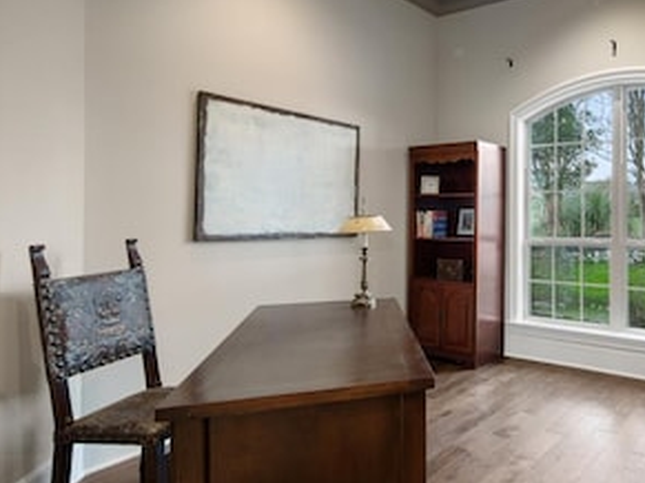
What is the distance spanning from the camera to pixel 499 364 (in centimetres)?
429

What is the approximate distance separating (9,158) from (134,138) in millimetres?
727

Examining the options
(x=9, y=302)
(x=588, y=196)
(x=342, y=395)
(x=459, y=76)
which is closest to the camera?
(x=342, y=395)

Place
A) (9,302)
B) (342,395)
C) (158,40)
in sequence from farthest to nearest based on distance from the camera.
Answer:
(158,40), (9,302), (342,395)

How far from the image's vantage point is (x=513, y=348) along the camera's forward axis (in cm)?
434

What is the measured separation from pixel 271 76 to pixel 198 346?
185cm

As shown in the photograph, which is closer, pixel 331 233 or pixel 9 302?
pixel 9 302

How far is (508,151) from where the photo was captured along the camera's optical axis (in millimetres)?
4327

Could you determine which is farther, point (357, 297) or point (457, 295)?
point (457, 295)

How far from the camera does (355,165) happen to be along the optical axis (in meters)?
4.28

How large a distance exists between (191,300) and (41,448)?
3.21ft

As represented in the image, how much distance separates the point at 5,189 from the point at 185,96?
3.77ft

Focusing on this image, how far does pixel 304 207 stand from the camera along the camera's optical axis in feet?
13.0

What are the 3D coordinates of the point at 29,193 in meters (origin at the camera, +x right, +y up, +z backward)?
(-1.17, 0.22, -2.68)

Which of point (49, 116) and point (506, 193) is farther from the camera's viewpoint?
point (506, 193)

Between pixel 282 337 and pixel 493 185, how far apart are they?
8.98ft

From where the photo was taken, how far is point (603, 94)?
12.2 ft

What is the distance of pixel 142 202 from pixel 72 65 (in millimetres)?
757

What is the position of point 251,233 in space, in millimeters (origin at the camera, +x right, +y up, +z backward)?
(-386, 65, -3689)

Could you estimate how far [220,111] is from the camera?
350 cm

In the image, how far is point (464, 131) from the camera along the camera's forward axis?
472 centimetres

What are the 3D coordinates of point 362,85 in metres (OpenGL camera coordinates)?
(0.40, 1.33, -4.34)

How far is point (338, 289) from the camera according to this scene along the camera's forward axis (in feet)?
13.8
